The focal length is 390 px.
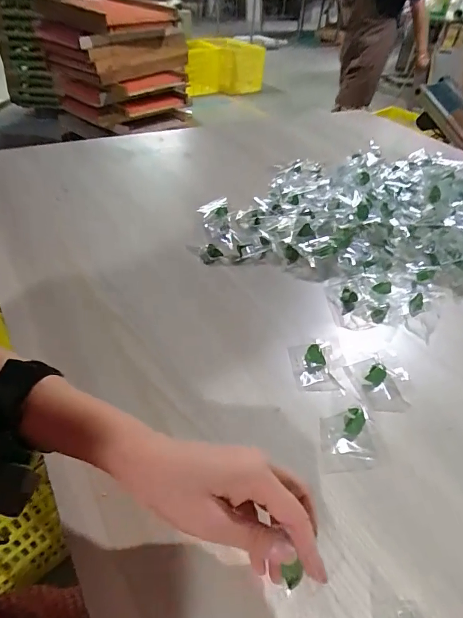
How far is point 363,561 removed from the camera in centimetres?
30.6

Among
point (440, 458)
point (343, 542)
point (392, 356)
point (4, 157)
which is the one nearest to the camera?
point (343, 542)

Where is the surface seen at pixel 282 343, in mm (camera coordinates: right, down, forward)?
(63, 42, 475)

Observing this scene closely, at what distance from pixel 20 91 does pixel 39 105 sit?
17.5 cm

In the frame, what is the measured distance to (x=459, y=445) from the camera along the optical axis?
0.400 m

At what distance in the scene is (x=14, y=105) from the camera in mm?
2077

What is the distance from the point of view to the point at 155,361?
44.7 cm

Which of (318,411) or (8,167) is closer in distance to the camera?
(318,411)

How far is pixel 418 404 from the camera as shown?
1.418ft

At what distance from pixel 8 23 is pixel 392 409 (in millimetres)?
2090

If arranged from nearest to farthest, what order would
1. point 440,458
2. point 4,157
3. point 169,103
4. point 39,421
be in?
point 39,421 < point 440,458 < point 4,157 < point 169,103

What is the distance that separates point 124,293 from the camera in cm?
52.3

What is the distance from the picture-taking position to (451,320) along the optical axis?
0.540 meters

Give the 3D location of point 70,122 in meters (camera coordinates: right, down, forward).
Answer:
(-0.757, -0.875, 1.820)

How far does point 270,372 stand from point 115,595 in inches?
9.81

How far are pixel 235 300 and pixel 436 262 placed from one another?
33.7cm

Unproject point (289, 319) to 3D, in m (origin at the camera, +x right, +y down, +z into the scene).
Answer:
(0.076, 0.013, 0.512)

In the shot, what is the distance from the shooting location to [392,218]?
0.662m

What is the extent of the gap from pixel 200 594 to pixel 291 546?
0.270 feet

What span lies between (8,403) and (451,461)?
1.317ft

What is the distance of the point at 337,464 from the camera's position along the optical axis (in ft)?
1.209

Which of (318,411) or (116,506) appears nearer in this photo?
(116,506)

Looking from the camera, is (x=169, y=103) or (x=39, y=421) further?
(x=169, y=103)
